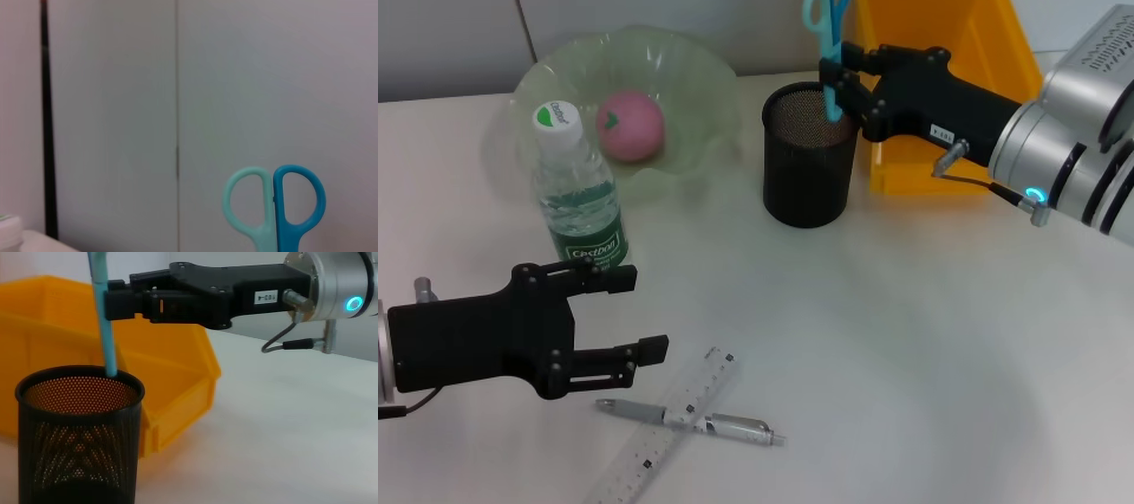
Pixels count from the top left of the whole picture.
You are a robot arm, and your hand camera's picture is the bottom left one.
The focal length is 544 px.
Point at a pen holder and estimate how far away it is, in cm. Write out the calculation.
Location: (79, 473)
Opposite edges: (18, 459), (138, 459)
Size in pixels = 138 - 18 = 120 px
True size ~ 7.6 cm
Distance from the camera = focal length * true size / size in pixels = 544 * 7.6 / 120 = 34.5 cm
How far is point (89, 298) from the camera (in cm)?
56.2
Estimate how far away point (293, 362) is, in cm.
76.7
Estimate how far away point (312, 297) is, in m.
0.37
